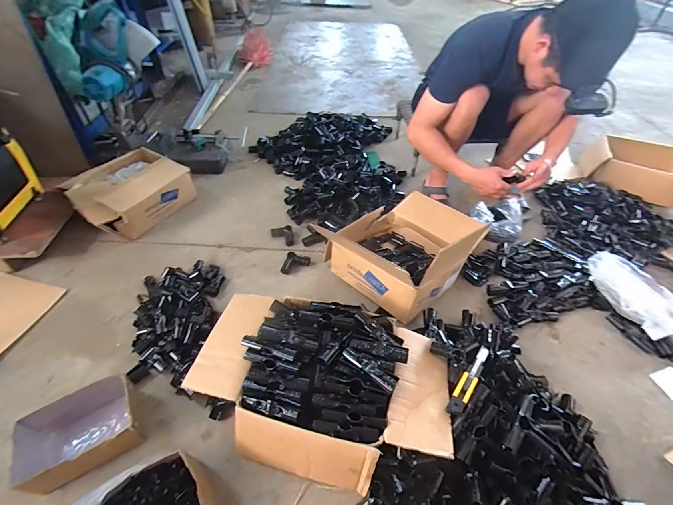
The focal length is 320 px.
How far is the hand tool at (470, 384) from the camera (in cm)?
72.5
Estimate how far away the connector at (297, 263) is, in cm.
108.8
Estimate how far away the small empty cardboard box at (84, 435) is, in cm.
69.9
